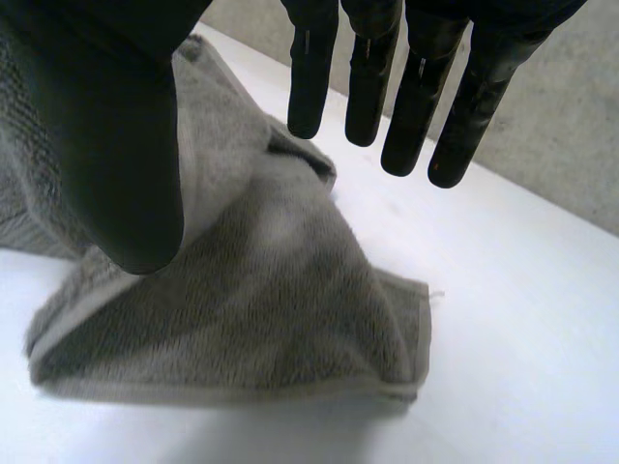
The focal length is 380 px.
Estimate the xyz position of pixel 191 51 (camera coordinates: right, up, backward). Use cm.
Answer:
(-10.3, 16.0, -34.2)

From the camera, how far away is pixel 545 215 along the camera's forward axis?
55.1 cm

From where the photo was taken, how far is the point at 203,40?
35.4 centimetres

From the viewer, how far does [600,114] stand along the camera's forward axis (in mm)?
538

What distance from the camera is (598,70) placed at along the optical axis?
1.718 ft

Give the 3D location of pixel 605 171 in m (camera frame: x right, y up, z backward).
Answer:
(0.441, 0.084, -0.555)

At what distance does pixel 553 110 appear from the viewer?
1.858ft

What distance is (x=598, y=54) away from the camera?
518mm

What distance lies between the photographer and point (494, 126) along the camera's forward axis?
2.020 ft

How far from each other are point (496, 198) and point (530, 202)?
0.074 metres

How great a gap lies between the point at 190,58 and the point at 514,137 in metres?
0.512

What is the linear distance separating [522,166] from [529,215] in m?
0.118

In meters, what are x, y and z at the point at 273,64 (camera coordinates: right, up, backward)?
(-0.066, 0.332, -0.766)

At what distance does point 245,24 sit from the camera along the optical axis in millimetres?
817

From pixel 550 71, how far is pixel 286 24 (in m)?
0.487

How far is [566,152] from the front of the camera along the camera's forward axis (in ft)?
1.881
